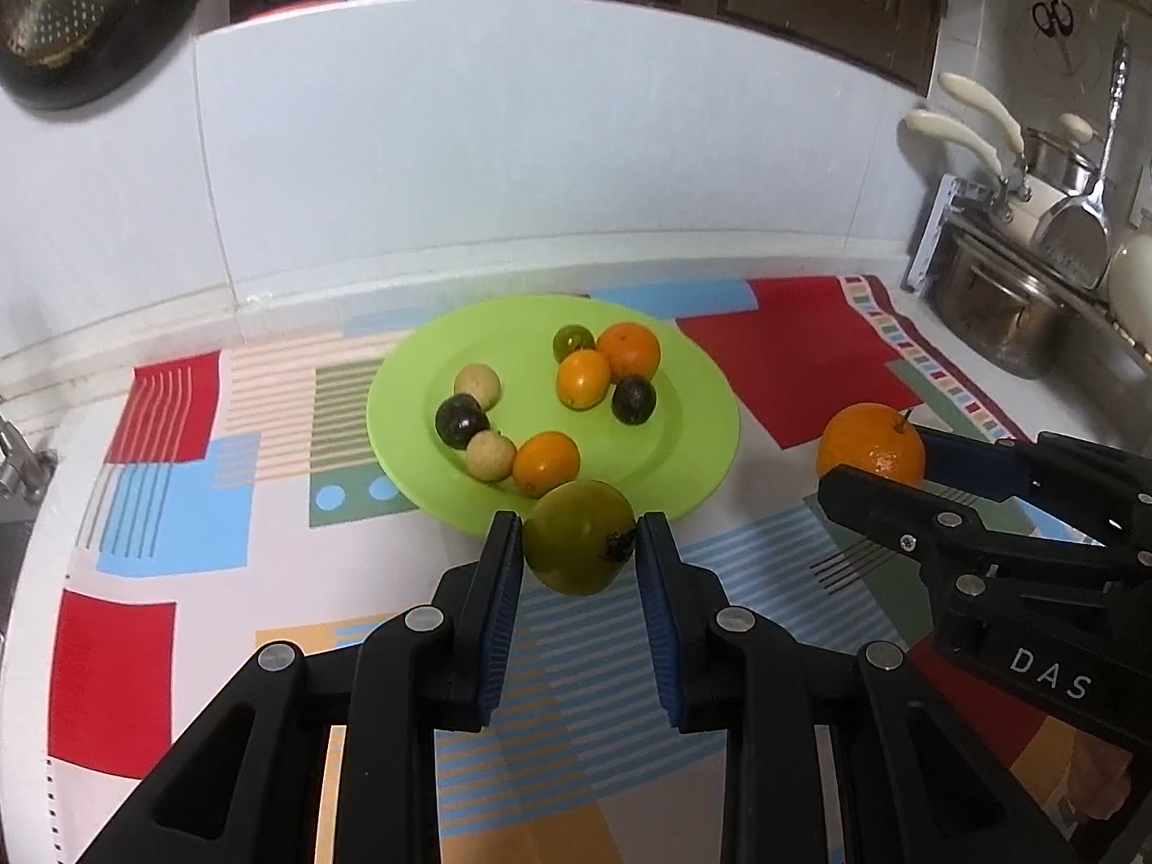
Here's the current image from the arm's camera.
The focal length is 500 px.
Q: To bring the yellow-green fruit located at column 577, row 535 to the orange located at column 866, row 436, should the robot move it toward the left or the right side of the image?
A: right
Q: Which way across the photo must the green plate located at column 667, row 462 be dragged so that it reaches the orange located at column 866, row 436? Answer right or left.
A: right
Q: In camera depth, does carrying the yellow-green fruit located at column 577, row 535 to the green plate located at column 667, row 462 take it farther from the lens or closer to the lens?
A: farther
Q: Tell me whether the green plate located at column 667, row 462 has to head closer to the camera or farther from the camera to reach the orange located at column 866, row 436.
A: closer
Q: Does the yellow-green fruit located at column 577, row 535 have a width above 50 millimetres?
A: No
